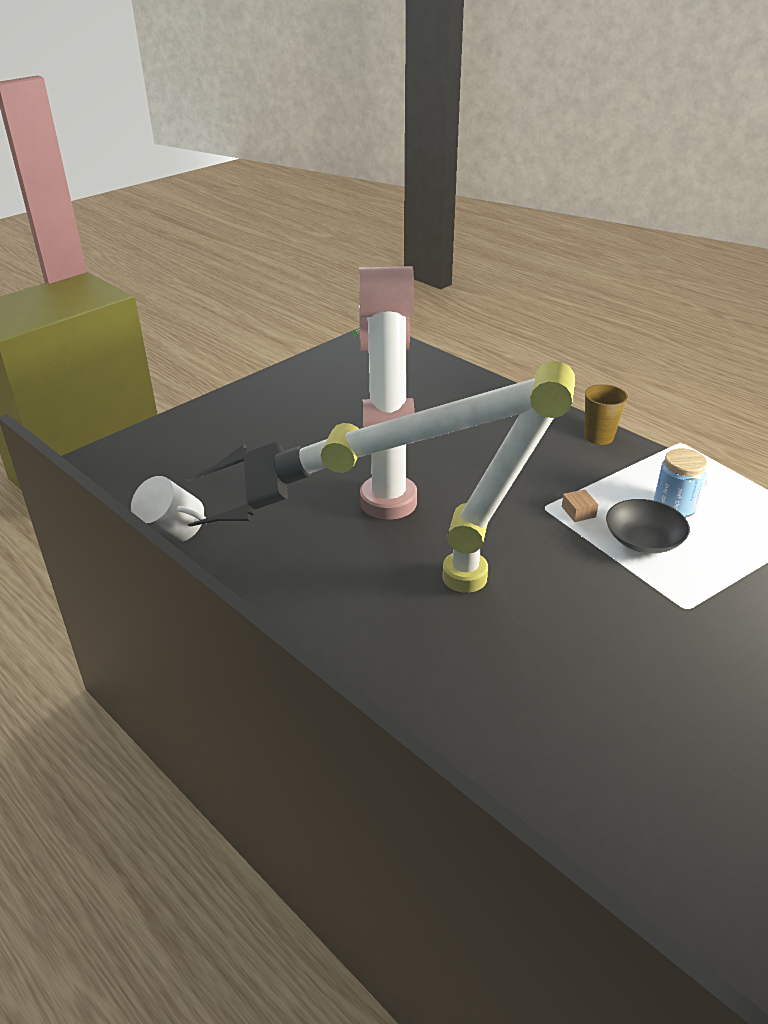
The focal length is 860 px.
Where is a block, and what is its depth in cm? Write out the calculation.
Location: (579, 505)
Endpoints: (564, 508), (596, 502)
Apparent size = sqrt((596 - 564)^2 + (508 - 502)^2) = 33 px
True size ≈ 5.8 cm
Distance from the camera = focal length * true size / apparent size = 860 * 5.8 / 33 = 151.2 cm
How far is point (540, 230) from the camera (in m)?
4.738
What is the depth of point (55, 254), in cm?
263.4
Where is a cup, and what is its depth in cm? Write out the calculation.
Location: (603, 412)
Endpoints: (606, 385), (606, 443)
Apparent size = 443 - 385 = 58 px
True size ≈ 12.3 cm
Distance from the camera = focal length * true size / apparent size = 860 * 12.3 / 58 = 182.4 cm
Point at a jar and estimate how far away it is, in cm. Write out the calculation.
Location: (681, 480)
Endpoints: (674, 508), (688, 449)
Apparent size = sqrt((688 - 674)^2 + (508 - 449)^2) = 61 px
True size ≈ 11.2 cm
Distance from the camera = focal length * true size / apparent size = 860 * 11.2 / 61 = 157.9 cm
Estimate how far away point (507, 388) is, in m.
1.250
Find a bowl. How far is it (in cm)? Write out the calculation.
Location: (647, 525)
Endpoints: (608, 526), (689, 526)
Apparent size = 689 - 608 = 81 px
True size ≈ 14.1 cm
Distance from the camera = focal length * true size / apparent size = 860 * 14.1 / 81 = 149.7 cm
